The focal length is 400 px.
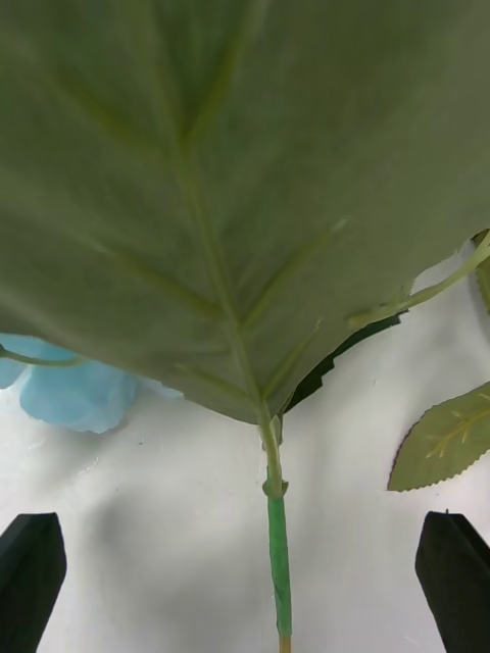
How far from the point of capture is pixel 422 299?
6.51 inches

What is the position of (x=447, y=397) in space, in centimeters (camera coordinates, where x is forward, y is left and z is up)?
(16.2, -8.4, -2.9)

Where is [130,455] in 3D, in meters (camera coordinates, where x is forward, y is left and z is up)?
(0.134, 0.038, -0.043)

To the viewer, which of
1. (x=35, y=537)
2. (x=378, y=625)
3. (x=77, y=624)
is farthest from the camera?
(x=378, y=625)

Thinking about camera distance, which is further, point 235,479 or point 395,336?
point 395,336

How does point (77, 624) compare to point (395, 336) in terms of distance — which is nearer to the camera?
point (77, 624)

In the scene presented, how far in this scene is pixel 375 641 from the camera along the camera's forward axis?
143mm

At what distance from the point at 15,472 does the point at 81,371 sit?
0.123 ft

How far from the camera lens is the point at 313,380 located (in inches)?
5.94

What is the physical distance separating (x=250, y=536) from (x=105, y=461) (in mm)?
56

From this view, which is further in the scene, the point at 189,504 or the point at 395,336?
the point at 395,336

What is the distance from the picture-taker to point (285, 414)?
14.6 centimetres

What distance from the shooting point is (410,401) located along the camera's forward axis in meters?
0.16

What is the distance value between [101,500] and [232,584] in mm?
53

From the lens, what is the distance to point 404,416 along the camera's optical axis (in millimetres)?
157

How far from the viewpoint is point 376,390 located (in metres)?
0.16

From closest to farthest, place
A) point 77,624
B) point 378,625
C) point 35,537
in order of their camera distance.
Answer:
1. point 35,537
2. point 77,624
3. point 378,625

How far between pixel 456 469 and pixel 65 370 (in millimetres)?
151

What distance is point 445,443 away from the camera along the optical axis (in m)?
0.15

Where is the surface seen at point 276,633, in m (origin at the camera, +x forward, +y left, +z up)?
(0.136, -0.011, -0.106)

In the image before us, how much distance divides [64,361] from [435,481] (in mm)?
144

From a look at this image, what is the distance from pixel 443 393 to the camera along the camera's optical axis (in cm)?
16.2
